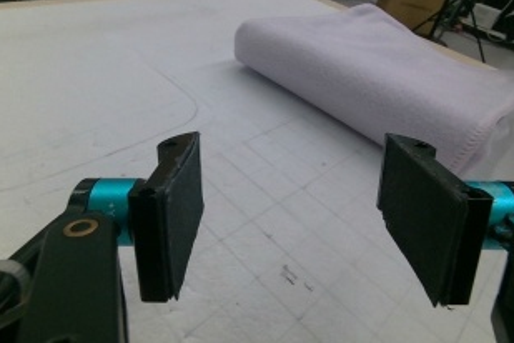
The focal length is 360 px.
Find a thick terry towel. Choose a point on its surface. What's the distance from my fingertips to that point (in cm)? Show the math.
Where the fingertips would meet: pixel (287, 167), depth ≈ 11.4 cm
Thick terry towel: pixel (348, 59), depth ≈ 24.9 cm
Forward = object depth − fingertip depth = 24.9 − 11.4 = 13.5 cm
Right of the fingertips ≈ 5.4 cm
Down from the fingertips ≈ -6.5 cm
Total distance = √(forward² + right² + down²) = √(13.5² + 5.4² + (-6.5)²) = 15.9 cm
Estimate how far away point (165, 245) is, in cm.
7.2
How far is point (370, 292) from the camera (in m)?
0.156
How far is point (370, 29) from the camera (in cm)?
33.8
